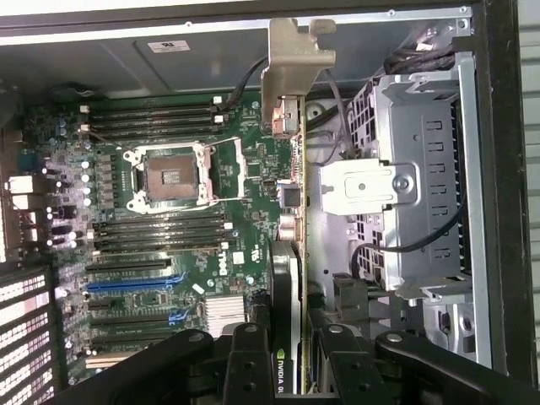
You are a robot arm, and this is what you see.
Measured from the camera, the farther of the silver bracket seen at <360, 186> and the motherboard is the motherboard.
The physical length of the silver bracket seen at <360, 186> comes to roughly 3 in.
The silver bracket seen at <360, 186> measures 2 in across.
